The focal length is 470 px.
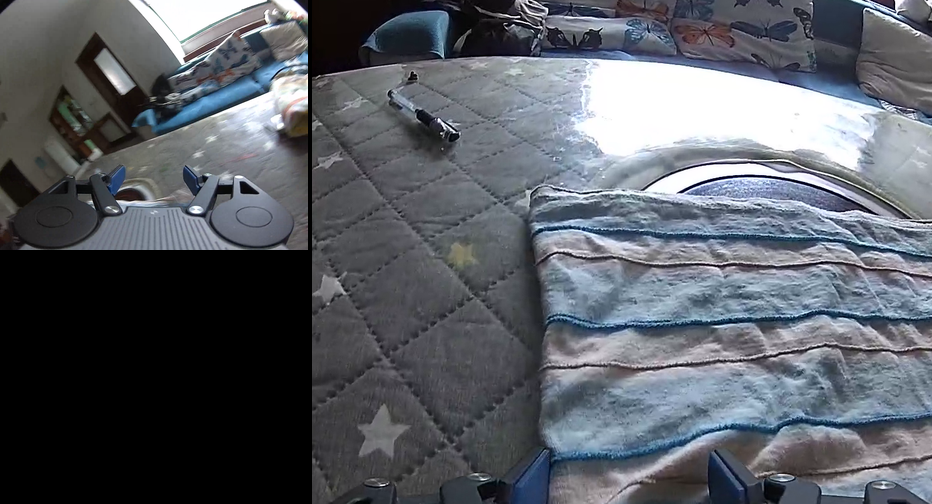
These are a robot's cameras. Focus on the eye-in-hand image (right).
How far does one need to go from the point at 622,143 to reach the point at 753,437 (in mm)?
241

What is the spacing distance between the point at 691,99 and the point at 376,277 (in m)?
0.33

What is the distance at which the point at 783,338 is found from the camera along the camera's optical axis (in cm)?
21.5

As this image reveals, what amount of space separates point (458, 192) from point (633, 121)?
0.16 metres

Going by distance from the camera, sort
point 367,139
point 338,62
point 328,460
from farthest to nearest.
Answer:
point 338,62 → point 367,139 → point 328,460

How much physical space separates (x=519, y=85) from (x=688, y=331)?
1.055 ft

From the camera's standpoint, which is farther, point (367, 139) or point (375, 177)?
point (367, 139)

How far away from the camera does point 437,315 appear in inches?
8.27

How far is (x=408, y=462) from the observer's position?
154 millimetres

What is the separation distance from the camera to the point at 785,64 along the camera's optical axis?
5.485ft

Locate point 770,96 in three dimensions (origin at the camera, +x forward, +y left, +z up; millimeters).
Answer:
(471, -157, 175)

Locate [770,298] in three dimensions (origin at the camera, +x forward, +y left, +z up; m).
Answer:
(0.234, -0.077, -0.023)

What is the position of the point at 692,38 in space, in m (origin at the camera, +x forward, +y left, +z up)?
(1.615, -0.256, 0.818)

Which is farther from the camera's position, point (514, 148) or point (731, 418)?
point (514, 148)

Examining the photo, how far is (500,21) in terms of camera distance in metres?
1.29

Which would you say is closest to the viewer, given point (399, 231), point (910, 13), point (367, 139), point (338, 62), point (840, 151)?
point (399, 231)

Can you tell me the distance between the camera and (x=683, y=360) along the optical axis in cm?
19.7

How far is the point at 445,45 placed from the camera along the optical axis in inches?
48.16

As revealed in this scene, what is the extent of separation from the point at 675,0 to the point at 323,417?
5.962 feet

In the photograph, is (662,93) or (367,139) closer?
(367,139)

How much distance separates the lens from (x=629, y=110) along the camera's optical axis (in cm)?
39.7

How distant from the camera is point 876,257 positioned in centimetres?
27.6

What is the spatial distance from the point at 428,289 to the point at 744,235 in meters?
0.18
